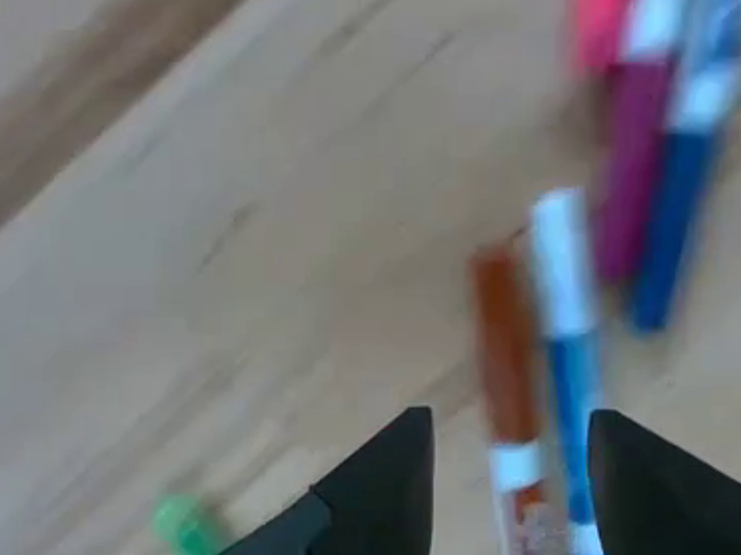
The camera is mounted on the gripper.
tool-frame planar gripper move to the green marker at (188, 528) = Left by 3.1 inches; down by 1.7 inches
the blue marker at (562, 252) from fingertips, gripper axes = Right by 0.5 inches; up by 0.9 inches; forward by 1.8 inches
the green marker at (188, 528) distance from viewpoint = 6.3 inches
